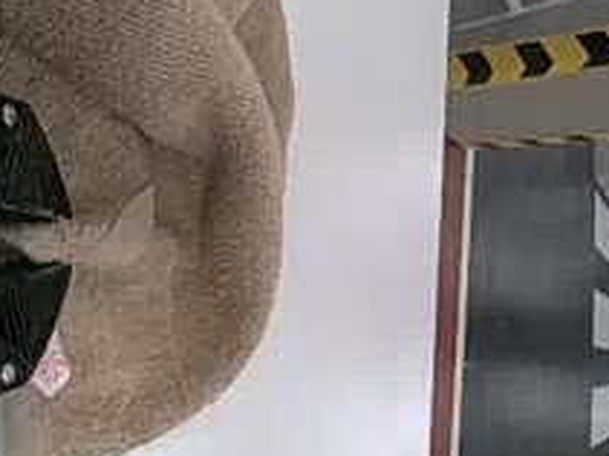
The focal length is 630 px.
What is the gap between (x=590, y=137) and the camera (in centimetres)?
261.6

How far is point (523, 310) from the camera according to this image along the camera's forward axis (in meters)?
3.886

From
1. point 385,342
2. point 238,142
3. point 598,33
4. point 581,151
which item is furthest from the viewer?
point 581,151

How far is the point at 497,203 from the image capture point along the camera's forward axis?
3458 millimetres

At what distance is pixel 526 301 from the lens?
3.933 m

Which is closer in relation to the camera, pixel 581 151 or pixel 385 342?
pixel 385 342

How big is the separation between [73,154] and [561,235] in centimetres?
503.3

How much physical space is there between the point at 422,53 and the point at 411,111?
0.051m

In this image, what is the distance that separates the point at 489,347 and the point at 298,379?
3.153 metres

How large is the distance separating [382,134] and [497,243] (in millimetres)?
3184

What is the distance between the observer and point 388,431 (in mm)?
424

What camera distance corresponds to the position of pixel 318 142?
0.360 metres

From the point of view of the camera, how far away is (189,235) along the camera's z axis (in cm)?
23.6

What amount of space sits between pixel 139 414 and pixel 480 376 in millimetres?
3160

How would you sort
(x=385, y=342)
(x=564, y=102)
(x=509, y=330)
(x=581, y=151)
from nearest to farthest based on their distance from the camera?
(x=385, y=342), (x=564, y=102), (x=509, y=330), (x=581, y=151)

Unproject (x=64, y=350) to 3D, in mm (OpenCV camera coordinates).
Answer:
(-83, 43, 213)

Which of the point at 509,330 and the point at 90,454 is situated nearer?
the point at 90,454

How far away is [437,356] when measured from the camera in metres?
2.715

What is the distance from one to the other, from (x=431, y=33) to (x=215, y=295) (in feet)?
1.110

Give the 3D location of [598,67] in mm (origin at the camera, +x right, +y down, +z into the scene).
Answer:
(923, -503, 2006)

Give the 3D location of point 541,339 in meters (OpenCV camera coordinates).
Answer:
(1.586, 0.749, 4.254)

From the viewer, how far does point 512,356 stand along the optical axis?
3672 mm

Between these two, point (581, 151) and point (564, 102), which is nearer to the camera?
point (564, 102)
